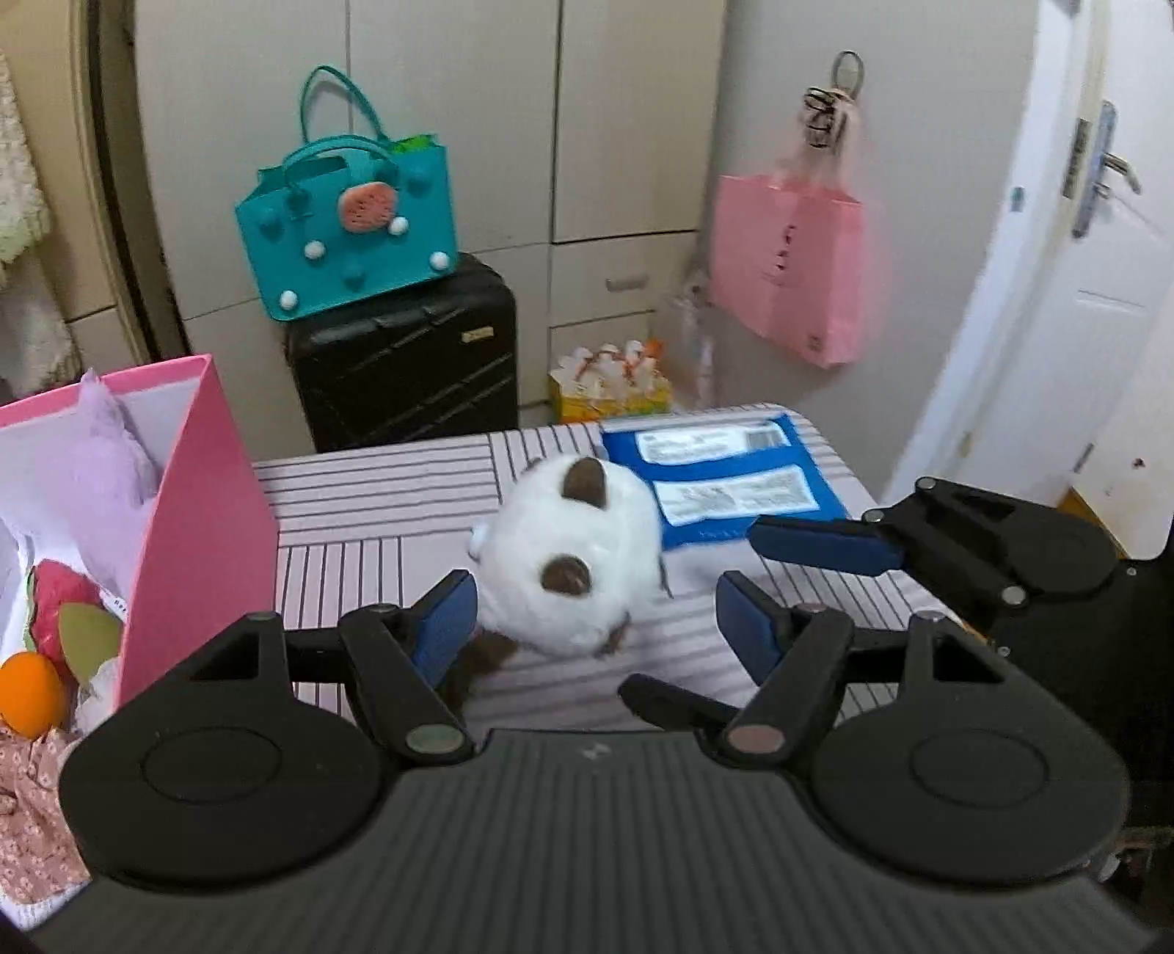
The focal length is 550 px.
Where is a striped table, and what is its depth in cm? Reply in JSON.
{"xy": [353, 529], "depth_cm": 26.5}
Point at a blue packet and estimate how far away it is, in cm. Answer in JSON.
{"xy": [727, 470], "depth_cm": 29.5}
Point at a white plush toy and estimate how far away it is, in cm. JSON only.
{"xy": [573, 558], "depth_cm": 18.9}
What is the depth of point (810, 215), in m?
0.717
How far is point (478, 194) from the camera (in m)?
0.854
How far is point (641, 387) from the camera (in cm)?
114.1
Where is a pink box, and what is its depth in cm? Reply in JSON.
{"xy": [199, 514], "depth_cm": 15.7}
